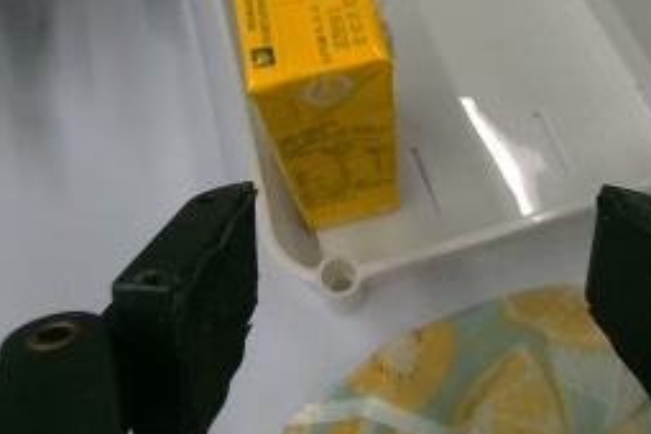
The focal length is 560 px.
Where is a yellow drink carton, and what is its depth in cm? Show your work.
Location: (315, 65)
Edge pixels: (249, 86), (388, 54)
Apparent span = sqrt((388 - 249)**2 + (86 - 54)**2) = 143 px
Real span ~ 3.9 cm
Distance from the camera = focal length * real span / apparent span = 560 * 3.9 / 143 = 15.3 cm
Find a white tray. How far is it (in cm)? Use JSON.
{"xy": [644, 65], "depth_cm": 28.3}
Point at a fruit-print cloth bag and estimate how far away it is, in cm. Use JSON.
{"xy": [491, 396], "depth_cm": 15.5}
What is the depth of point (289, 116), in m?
0.166
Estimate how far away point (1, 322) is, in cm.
23.8
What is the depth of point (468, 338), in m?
0.181
